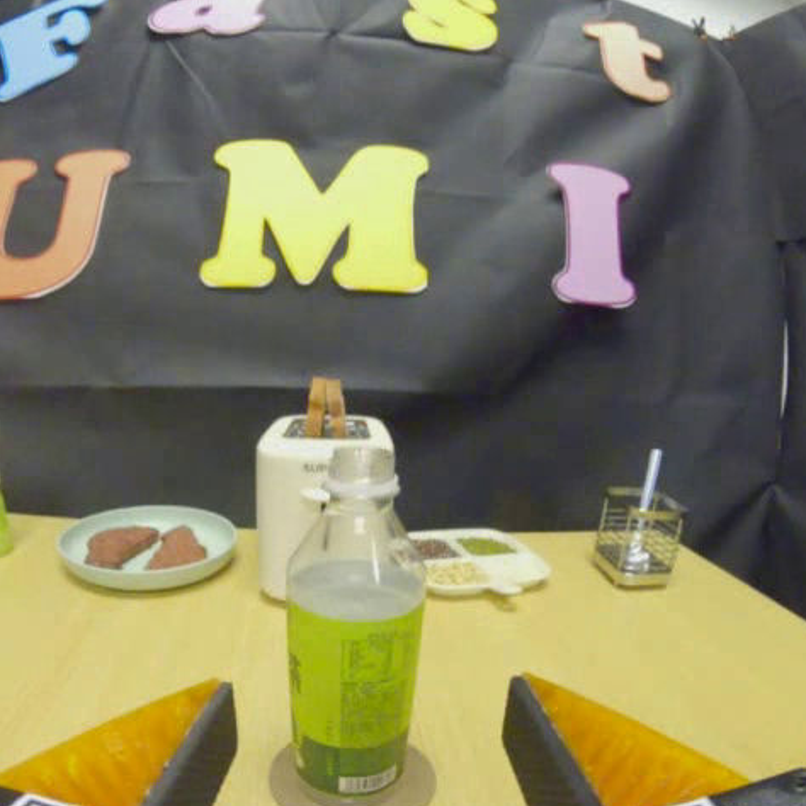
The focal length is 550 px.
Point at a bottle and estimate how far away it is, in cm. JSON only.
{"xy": [356, 584], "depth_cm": 21.5}
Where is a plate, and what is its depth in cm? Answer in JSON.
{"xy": [143, 516], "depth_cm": 64.5}
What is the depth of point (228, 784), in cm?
24.8
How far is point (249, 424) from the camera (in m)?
0.724
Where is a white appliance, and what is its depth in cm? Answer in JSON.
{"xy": [288, 456], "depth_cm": 45.2}
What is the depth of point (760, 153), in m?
0.718
